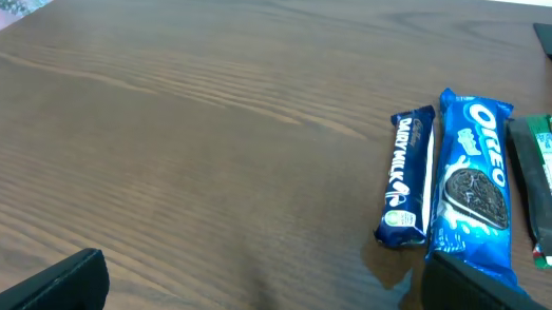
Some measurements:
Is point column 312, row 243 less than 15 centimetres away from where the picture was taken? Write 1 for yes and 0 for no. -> 0
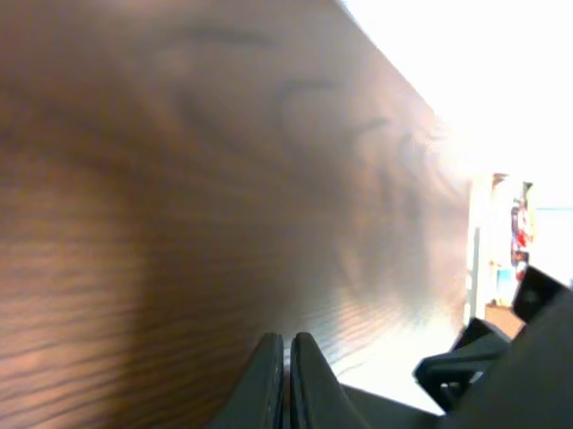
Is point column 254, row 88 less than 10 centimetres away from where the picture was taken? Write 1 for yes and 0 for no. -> 0
